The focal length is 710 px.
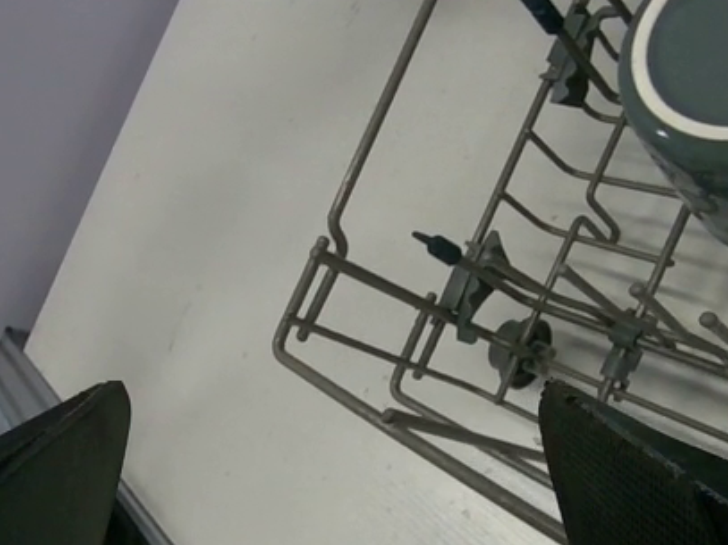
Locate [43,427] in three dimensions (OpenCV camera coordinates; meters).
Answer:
(-0.052, 0.025, 0.110)

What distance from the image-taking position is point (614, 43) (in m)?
0.392

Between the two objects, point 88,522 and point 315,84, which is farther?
point 315,84

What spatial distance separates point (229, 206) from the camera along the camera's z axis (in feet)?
1.917

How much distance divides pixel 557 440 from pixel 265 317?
393mm

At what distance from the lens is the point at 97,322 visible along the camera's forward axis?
2.203ft

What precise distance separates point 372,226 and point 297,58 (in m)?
0.196

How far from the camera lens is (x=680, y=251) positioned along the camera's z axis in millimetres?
332

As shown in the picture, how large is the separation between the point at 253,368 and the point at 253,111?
0.756ft

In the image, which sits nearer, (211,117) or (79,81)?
(211,117)

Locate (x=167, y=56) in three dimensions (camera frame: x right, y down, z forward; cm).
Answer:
(-20.8, -22.8, 74.1)

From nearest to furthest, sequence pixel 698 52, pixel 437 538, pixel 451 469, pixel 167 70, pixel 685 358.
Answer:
1. pixel 451 469
2. pixel 698 52
3. pixel 685 358
4. pixel 437 538
5. pixel 167 70

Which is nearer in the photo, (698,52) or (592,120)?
(698,52)

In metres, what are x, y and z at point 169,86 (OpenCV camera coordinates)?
(-0.201, -0.191, 0.721)

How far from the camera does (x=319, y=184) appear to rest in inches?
20.31

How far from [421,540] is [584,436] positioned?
27.9 centimetres

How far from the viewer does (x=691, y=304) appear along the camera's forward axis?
1.056 feet

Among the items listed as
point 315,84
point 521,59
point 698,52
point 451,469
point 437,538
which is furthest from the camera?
point 315,84

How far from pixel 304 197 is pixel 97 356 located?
0.918 ft

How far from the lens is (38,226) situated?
78.1cm

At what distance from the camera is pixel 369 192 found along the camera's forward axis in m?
0.481

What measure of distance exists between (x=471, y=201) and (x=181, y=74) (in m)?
0.413

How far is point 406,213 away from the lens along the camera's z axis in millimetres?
452
